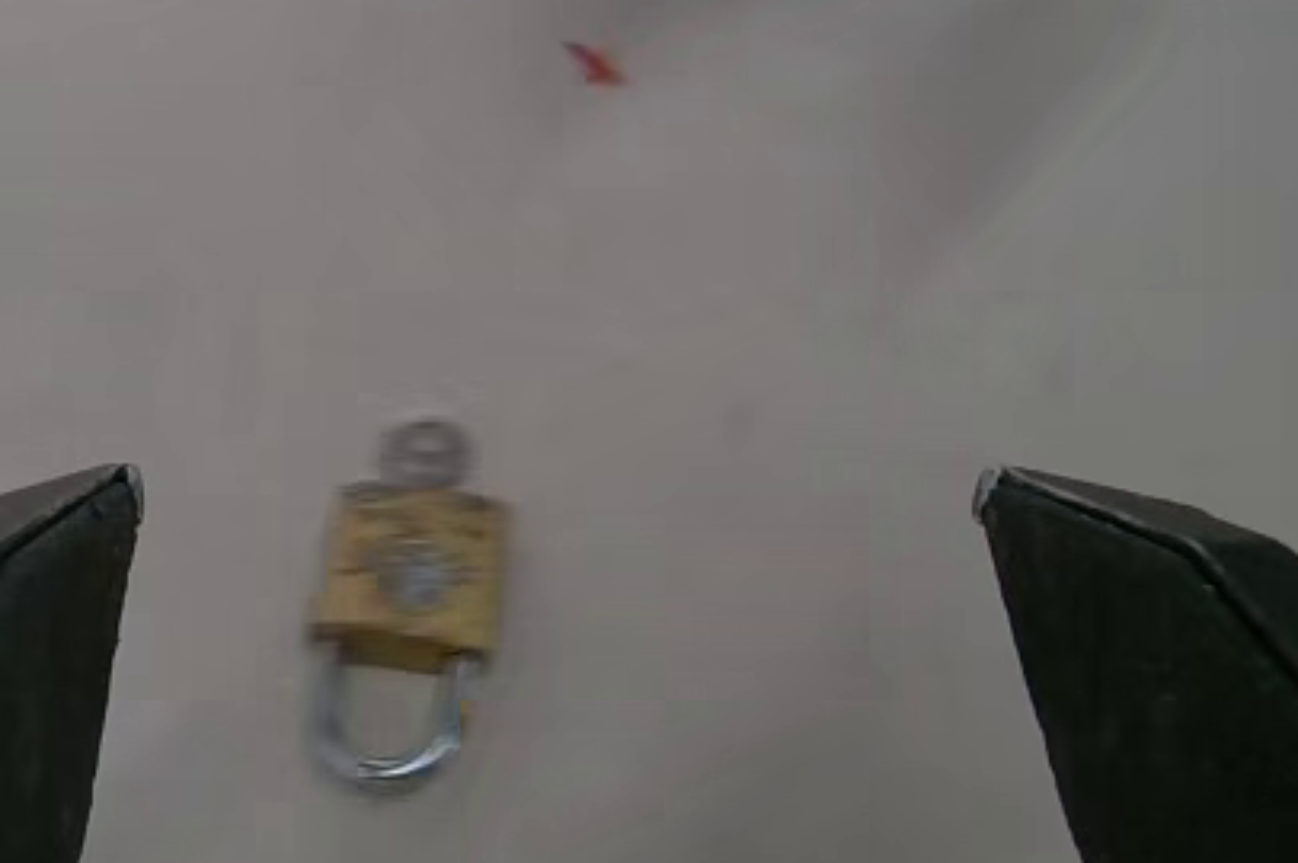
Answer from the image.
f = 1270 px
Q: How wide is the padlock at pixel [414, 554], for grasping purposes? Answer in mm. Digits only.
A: 21
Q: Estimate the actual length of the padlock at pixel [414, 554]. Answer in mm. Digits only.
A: 37
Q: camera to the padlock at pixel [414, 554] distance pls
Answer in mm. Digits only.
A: 153
